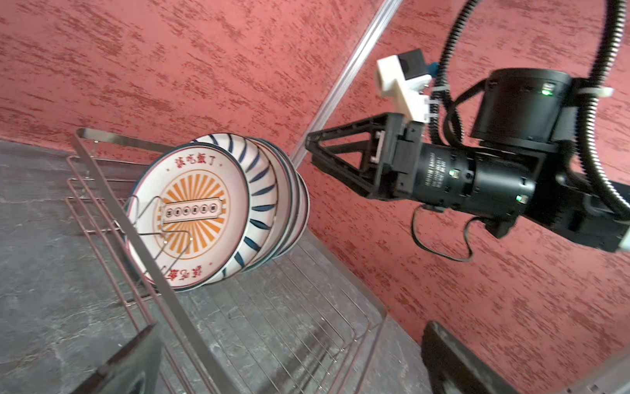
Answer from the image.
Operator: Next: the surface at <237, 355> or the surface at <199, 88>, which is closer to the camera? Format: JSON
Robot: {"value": "surface at <237, 355>"}
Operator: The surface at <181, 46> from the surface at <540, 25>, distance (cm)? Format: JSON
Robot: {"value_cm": 84.2}
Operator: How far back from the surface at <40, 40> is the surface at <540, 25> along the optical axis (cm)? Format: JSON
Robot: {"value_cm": 35.2}
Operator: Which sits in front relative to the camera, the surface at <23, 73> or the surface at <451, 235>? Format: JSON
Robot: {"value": "surface at <23, 73>"}
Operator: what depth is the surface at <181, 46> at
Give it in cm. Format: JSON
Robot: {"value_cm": 46.8}
